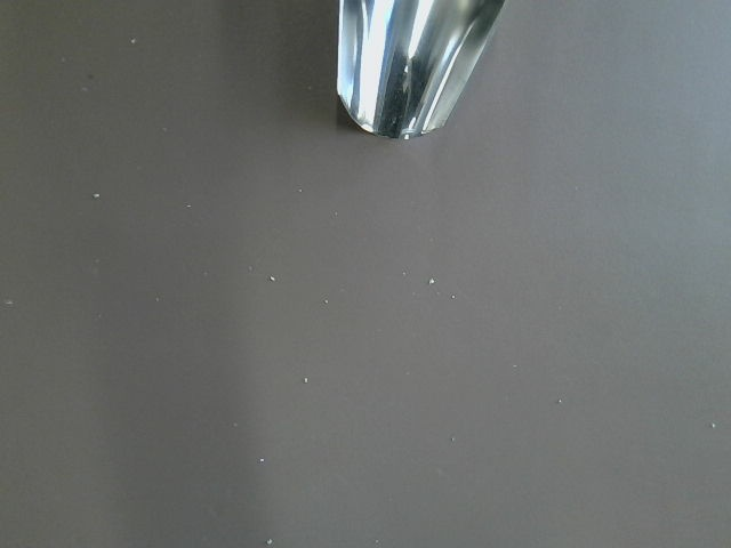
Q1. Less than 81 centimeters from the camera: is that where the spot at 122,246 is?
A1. Yes

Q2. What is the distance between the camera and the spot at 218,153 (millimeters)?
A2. 329 millimeters

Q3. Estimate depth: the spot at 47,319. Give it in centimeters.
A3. 32.8 centimeters

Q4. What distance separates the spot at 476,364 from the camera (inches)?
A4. 13.9 inches

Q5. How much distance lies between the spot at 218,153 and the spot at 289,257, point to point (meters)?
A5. 0.078 meters

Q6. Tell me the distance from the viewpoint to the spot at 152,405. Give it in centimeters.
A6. 33.7 centimeters

